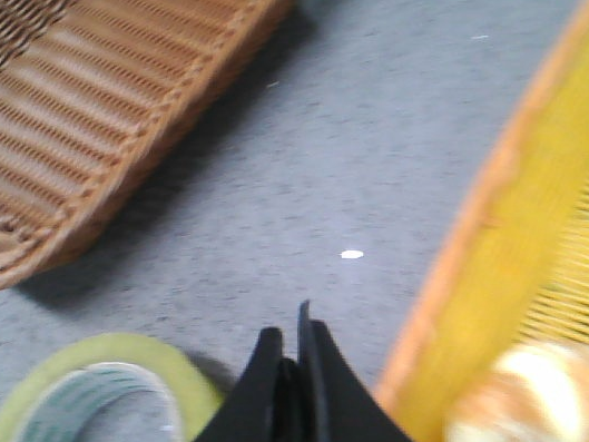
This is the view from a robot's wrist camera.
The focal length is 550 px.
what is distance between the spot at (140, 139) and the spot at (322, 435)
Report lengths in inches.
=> Approx. 10.3 inches.
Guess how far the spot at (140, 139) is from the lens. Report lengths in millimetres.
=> Approx. 308 millimetres.
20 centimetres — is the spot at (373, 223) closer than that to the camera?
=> No.
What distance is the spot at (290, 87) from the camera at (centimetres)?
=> Approx. 39.9 centimetres.
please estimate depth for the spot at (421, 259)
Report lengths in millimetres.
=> Approx. 319 millimetres.
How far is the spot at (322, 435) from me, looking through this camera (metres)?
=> Approx. 0.075 metres.
